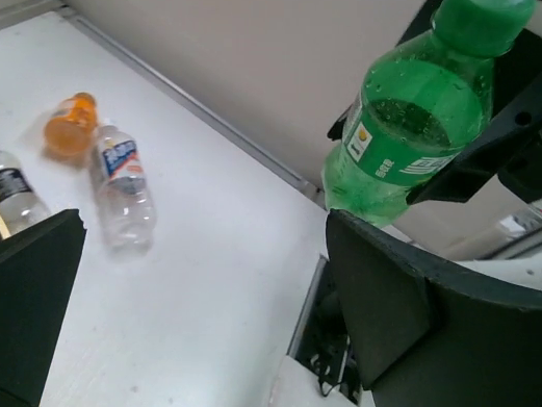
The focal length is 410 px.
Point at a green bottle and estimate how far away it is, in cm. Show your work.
Position in the image: (421, 105)
Endpoints: (385, 55), (472, 140)
Size in the image = √((472 - 385)² + (140 - 55)²) = 122 px
Real size ≈ 5.7 cm
Distance = focal length · real size / size in the image = 410 · 5.7 / 122 = 19.2 cm
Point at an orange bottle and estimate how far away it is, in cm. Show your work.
Position in the image: (71, 126)
Endpoints: (70, 99), (70, 155)
Size in the image = 155 - 99 = 56 px
Real size ≈ 8.3 cm
Distance = focal length · real size / size in the image = 410 · 8.3 / 56 = 60.8 cm
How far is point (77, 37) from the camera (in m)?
0.790
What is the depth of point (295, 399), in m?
0.541
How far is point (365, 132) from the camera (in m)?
0.205
